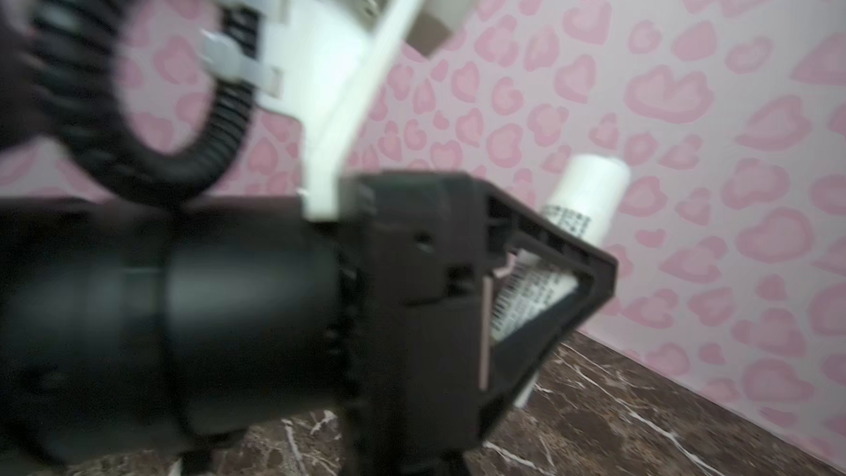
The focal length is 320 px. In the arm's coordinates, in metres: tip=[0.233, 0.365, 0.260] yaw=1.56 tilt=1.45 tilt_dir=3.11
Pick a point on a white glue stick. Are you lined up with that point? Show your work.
White glue stick: at (583, 203)
Going straight down, the gripper lands at: (400, 430)
Error right in the image ≈ 0.056 m
Error up in the image ≈ 0.050 m
Image right, in the arm's axes = (cos(yaw), sin(yaw)) = (cos(1.56), sin(1.56)) = (0.011, 1.000)
Image up, in the arm's axes = (-sin(yaw), cos(yaw)) = (-1.000, 0.011)
Move = error right × image right + error up × image up = 0.056 × (0.011, 1.000) + 0.050 × (-1.000, 0.011) = (-0.049, 0.057) m
New position = tip + move = (0.233, 0.365) + (-0.049, 0.057) = (0.184, 0.422) m
Length of the move = √((-0.049)² + 0.057²) = 0.075 m
Lined up (within 0.02 m)? 0.075 ≥ 0.02, so no
